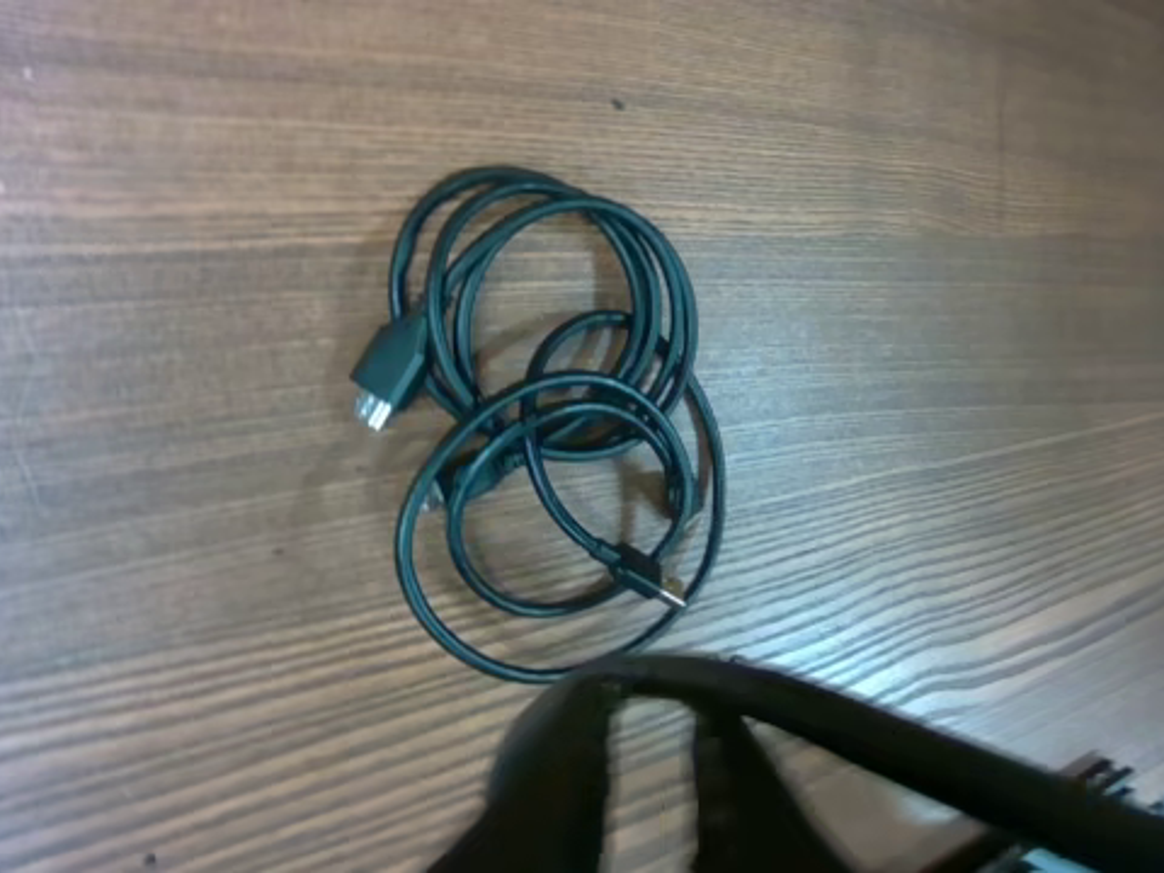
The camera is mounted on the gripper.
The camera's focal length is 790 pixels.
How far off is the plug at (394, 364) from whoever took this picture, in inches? 10.2 in
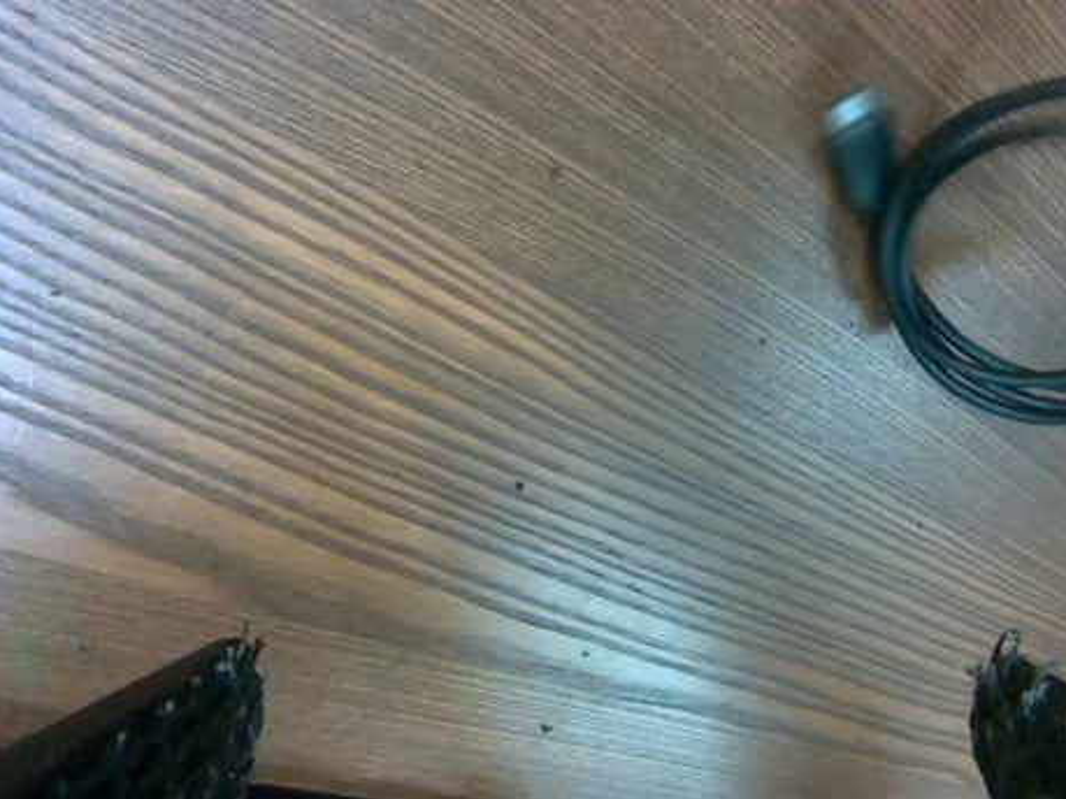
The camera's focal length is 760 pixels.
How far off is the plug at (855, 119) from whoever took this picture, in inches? 9.6 in
